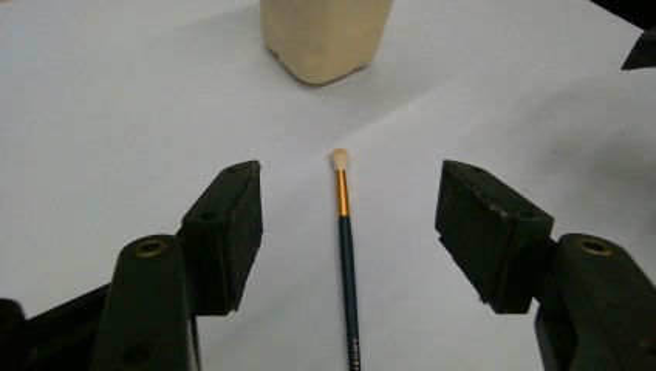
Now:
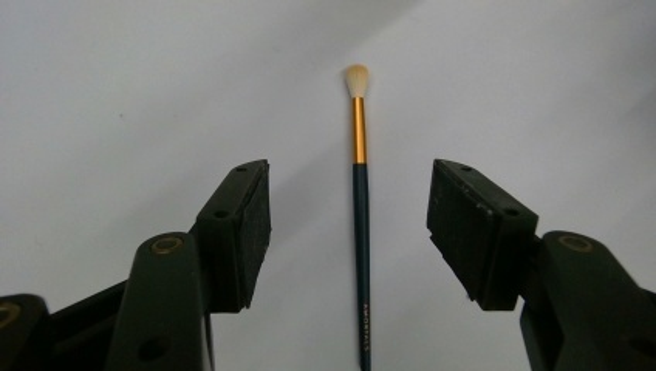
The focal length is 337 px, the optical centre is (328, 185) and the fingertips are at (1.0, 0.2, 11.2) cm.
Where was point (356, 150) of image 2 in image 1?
[341, 206]
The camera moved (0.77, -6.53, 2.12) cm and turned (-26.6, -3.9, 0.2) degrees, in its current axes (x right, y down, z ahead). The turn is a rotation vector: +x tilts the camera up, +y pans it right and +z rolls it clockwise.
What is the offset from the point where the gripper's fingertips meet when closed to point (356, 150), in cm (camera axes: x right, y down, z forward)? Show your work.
Match in image 1: (341, 206)
Lens distortion: small
Corrected for the turn = (341, 206) rotated by (26.6, 3.9, -0.2) degrees = (366, 41)
Shift in y = 41 - 150 = -109 px
Pixels from centre = 41 - 185 = -144 px
Depth = (focal length * move down - pixels from centre * move ahead) / shift = (337 * (-6.53) - (-144) * 2.12) / (-109) = (-2200.61 - (-305.28)) / (-109) = -1895.33 / (-109) = 17.4 cm
Right of the camera = (x - centre x) * depth / focal length = (356 - 328) * 17.4 / 337 = 1.4 cm
Down from the camera = (y - centre y) * depth / focal length = (150 - 185) * 17.4 / 337 = -1.8 cm
From the fingertips = (right, down, depth) - fingertips = (1.4, -1.8, 17.4) - (1.0, 0.2, 11.2) = (0.4, -2.0, 6.2) cm
Is that point where the fingertips would close? no
